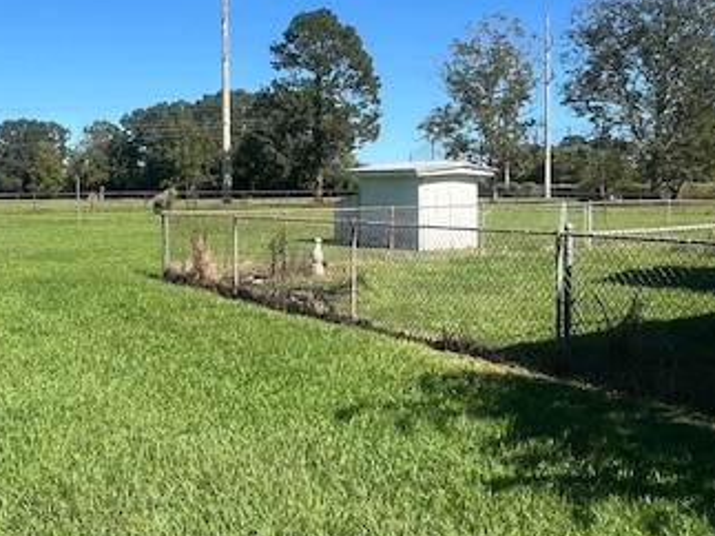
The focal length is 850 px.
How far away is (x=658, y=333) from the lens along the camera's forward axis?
8142mm

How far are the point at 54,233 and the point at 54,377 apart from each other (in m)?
20.2

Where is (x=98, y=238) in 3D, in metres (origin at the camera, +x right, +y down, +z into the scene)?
(-7.33, -0.85, 23.47)

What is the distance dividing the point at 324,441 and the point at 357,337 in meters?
3.05

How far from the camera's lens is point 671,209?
32661 millimetres

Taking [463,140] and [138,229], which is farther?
[463,140]

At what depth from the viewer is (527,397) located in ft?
19.8

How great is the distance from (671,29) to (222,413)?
42.3 meters

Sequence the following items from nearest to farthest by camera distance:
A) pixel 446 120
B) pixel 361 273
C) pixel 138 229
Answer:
pixel 361 273, pixel 138 229, pixel 446 120

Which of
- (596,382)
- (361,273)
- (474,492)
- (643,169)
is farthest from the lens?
(643,169)

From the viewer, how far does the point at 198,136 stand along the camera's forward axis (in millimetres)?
73903

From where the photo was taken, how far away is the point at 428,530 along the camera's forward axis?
12.5 feet

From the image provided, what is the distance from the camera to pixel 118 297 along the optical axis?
1095cm

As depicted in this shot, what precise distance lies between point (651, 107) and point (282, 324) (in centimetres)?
3900

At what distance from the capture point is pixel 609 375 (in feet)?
21.7

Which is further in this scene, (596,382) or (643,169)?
(643,169)

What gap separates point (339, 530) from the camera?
382cm

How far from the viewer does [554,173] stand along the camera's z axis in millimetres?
60668

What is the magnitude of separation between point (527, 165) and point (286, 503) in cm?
5625

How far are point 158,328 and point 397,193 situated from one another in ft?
41.8

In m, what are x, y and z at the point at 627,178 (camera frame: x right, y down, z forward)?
(13.94, -4.73, 45.20)

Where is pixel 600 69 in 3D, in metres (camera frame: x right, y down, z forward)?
(12.48, -10.27, 44.36)

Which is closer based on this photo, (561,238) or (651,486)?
(651,486)
